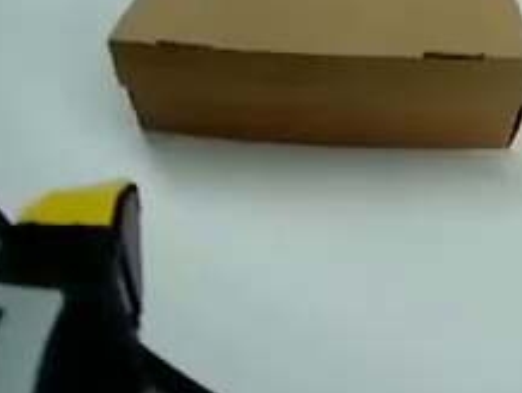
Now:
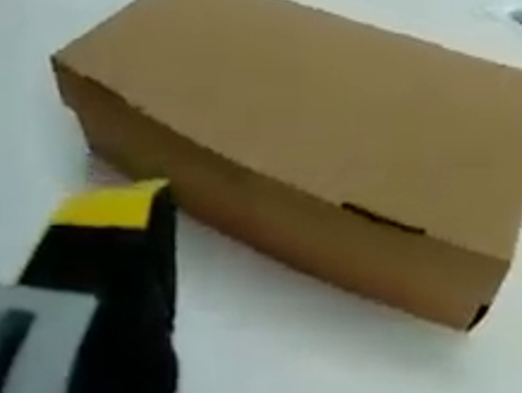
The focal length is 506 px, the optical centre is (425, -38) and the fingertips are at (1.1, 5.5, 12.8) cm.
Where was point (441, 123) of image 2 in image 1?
out of view
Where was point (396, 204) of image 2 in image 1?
[449, 48]
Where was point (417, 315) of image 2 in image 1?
[460, 147]
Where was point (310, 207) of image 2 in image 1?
[388, 70]
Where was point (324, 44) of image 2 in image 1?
out of view
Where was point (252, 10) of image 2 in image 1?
out of view
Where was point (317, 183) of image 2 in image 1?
[389, 50]
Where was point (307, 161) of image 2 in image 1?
[362, 43]
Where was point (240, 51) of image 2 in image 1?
out of view
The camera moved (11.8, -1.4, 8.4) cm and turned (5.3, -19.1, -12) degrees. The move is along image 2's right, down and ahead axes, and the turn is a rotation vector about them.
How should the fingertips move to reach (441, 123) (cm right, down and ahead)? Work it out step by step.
Same point in image 1: out of view, so can't triangulate
Depth by eye ~ 27.2 cm
Right of the camera ~ 0.9 cm
Down from the camera ~ 9.0 cm
From the fingertips = (right, down, depth) - fingertips = (0.9, 9.0, 27.2) - (1.1, 5.5, 12.8) = (-0.2, 3.5, 14.4) cm
Would closing now pinch that exact spot? no
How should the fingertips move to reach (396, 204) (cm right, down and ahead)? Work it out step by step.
Same point in image 1: (449, 48)
Lens distortion: significant, but it mostly cancels in the depth
Without the rotation = (449, 48) rotated by (-5.3, 19.1, 12) degrees = (603, 127)
Disparity in x = 603 - 396 = 207 px
Pixels from centre = 603 - 425 = 178 px
Depth = (focal length * move right - pixels from centre * move ahead) / disparity = (506 * 11.8 - 178 * 8.4) / 207 = (5970.8 - 1495.2) / 207 = 4475.6 / 207 = 21.6 cm
Right of the camera ~ -1.3 cm
Down from the camera ~ 11.3 cm
From the fingertips = (right, down, depth) - fingertips = (-1.3, 11.3, 21.6) - (1.1, 5.5, 12.8) = (-2.4, 5.8, 8.8) cm
Would closing now pinch that exact spot? no
